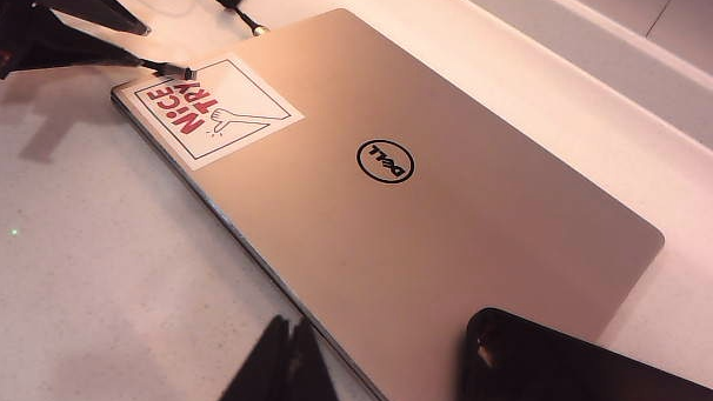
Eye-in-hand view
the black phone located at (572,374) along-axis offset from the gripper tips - 10.8 centimeters
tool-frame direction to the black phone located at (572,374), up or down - Down
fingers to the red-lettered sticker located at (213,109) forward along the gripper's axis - 26.1 centimeters
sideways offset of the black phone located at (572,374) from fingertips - Right 12.2 centimeters
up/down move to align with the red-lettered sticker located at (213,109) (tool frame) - Down 9.9 centimeters
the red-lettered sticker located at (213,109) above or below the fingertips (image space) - Above
